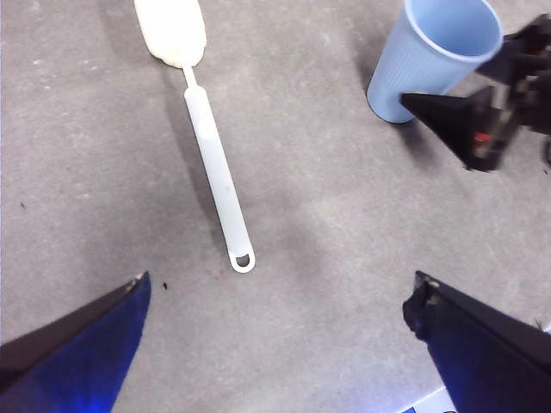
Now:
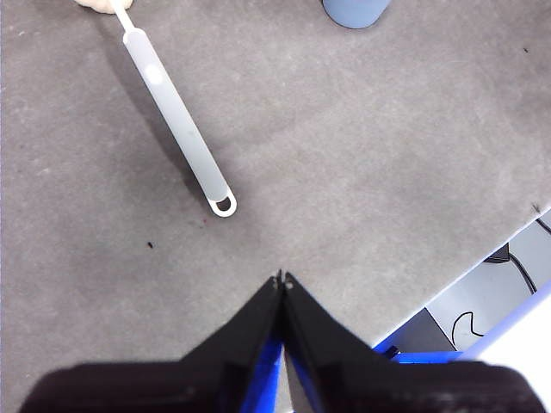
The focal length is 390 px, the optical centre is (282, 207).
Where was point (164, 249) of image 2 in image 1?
[177, 293]
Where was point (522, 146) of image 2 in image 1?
[532, 261]
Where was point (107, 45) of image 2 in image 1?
[168, 94]
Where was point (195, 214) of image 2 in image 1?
[213, 264]
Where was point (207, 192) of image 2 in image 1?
[229, 245]
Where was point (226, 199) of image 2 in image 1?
[246, 255]
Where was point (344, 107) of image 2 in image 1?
[371, 191]
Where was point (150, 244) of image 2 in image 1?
[165, 285]
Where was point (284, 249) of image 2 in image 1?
[291, 316]
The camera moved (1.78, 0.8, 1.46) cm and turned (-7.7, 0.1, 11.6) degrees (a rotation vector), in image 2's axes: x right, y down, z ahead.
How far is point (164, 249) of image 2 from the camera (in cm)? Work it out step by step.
Match in image 1: (177, 293)
Lens distortion: small
With the camera's turn undone = (177, 293) rotated by (7.7, -0.1, -11.6) degrees = (193, 258)
Shift in x = 193 − 164 = 29 px
Pixels from centre = 193 − 282 = -89 px
Depth = (focal length × move right − pixels from centre × move ahead) ÷ shift = (390 × 1.78 − (-89) × 1.46) ÷ 29 = (694.2 − (-129.94)) ÷ 29 = 824.14 ÷ 29 = 28.4 cm
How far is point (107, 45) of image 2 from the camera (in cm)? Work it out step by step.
Match in image 1: (168, 94)
Lens distortion: small
With the camera's turn undone = (168, 94) rotated by (7.7, -0.1, -11.6) degrees = (135, 62)
Shift in x = 135 − 107 = 28 px
Pixels from centre = 135 − 282 = -147 px
Depth = (focal length × move right − pixels from centre × move ahead) ÷ shift = (390 × 1.78 − (-147) × 1.46) ÷ 28 = (694.2 − (-214.62)) ÷ 28 = 908.82 ÷ 28 = 32.5 cm
